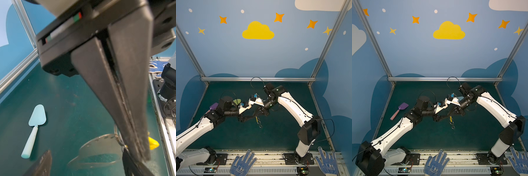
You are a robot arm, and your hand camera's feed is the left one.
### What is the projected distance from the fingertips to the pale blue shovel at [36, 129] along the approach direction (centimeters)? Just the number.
23.2

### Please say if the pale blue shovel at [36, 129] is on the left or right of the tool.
left

